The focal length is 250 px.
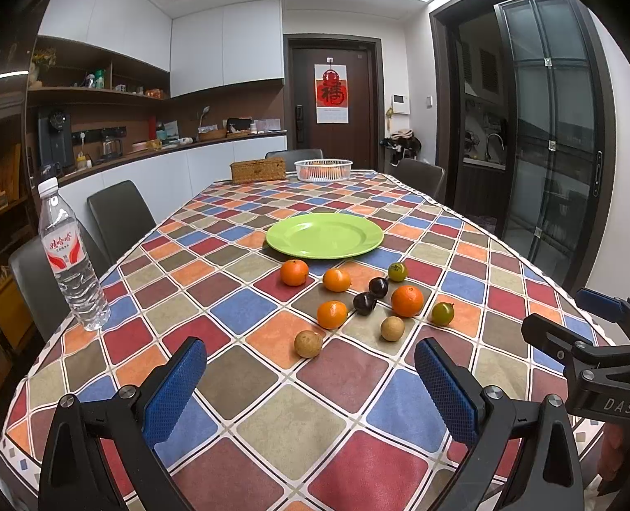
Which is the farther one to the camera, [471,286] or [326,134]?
[326,134]

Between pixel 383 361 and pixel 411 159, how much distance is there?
3.268 ft

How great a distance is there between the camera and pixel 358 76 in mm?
2152

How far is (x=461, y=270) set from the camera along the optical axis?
374mm

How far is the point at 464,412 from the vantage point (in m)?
0.059

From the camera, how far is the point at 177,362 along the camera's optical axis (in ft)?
0.264

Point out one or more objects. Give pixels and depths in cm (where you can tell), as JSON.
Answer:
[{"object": "water bottle", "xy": [73, 261]}, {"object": "empty green plate", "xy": [325, 235], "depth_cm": 49.6}, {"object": "wicker box", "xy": [258, 171], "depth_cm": 109.4}, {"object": "checkered tablecloth", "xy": [272, 432], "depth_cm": 16.3}, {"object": "white basket", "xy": [323, 170], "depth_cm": 102.8}, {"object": "largest", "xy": [407, 301], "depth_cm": 27.1}]

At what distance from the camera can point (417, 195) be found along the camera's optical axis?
83.3 cm

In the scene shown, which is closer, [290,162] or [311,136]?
[290,162]

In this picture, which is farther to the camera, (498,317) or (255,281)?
(255,281)

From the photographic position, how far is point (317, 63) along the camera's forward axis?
205.0cm

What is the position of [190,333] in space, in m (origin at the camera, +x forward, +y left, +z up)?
(0.264, 0.148, -0.091)

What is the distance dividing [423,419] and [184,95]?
8.140ft

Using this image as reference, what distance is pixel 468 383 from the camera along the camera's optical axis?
0.068 metres

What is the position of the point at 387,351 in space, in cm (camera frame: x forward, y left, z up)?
(23.7, -7.5, -9.8)

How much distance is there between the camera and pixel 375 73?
205.1cm

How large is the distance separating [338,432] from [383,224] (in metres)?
0.475

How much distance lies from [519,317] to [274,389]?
32.7 centimetres
